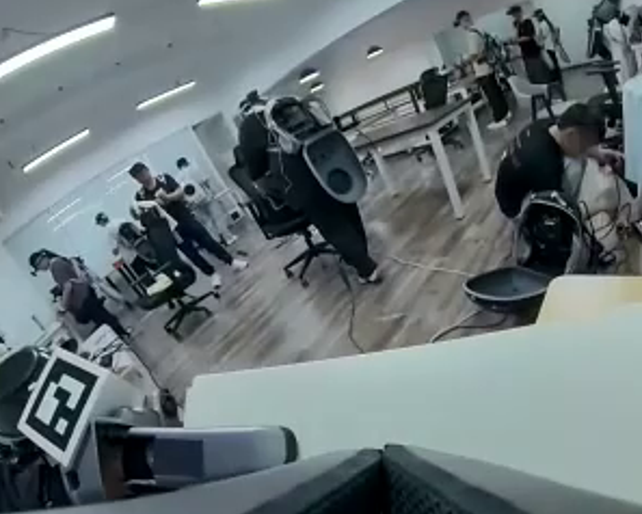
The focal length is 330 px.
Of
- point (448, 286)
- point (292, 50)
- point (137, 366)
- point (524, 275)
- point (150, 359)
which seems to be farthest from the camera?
point (292, 50)

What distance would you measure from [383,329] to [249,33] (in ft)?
16.977

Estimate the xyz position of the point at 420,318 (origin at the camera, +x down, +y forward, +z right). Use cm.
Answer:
(31.3, 157.9, 50.0)

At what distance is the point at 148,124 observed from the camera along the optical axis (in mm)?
5205

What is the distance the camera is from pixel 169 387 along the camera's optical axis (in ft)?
7.835

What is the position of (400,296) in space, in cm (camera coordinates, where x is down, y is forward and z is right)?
(22.9, 182.4, 45.6)

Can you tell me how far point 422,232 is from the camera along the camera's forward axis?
2.418 m

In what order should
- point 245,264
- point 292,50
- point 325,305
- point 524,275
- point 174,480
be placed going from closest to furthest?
1. point 174,480
2. point 524,275
3. point 325,305
4. point 245,264
5. point 292,50

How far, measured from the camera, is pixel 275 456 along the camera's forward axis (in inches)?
5.95

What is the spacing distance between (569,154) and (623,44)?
246.1 cm

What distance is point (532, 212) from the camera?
4.299 ft

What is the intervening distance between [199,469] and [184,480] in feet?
0.037

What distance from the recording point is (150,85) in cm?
503.1

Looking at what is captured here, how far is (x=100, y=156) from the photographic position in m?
5.205

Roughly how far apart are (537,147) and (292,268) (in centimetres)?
229.2

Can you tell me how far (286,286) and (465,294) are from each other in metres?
1.662

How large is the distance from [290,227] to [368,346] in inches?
49.77

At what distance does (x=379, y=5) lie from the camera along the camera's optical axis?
13.463ft

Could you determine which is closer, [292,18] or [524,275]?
[524,275]

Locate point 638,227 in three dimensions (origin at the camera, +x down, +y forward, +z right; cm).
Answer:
(-18.2, 116.4, 156.3)

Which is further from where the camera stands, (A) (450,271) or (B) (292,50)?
(B) (292,50)

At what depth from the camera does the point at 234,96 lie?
5175mm

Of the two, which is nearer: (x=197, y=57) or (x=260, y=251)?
(x=260, y=251)
